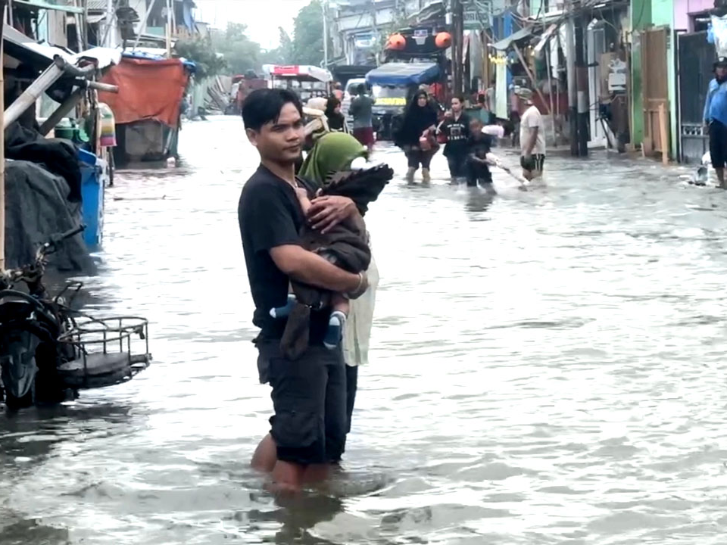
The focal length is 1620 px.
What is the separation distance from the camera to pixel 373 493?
20.8ft

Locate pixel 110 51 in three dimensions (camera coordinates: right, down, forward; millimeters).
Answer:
(-3085, -2706, 19914)

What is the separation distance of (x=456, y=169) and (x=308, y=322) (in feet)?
60.1

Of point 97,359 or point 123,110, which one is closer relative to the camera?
point 97,359

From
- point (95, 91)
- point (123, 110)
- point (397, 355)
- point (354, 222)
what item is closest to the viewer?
point (354, 222)

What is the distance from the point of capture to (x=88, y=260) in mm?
14046

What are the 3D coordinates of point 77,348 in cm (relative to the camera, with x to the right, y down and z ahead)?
(-148, 39, 846)

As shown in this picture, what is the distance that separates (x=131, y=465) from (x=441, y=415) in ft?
5.29

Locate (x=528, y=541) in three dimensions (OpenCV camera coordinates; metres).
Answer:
(0.57, 0.93, 5.62)

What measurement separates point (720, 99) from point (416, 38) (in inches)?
1434

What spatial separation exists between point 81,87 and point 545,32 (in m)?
22.0

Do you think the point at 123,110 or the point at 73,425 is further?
the point at 123,110

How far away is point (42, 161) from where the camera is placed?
46.3 ft

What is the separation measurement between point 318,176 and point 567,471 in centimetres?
157

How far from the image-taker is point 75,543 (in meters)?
5.69

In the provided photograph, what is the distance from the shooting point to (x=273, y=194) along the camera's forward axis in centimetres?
579

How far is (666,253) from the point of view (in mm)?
14072

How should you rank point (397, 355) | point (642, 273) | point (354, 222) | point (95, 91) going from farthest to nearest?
point (95, 91)
point (642, 273)
point (397, 355)
point (354, 222)

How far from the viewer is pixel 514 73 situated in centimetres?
4405

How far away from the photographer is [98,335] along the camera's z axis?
33.1 feet

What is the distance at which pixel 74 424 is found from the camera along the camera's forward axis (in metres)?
7.73

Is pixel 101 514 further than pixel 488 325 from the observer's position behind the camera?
No

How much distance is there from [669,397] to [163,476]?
8.78ft
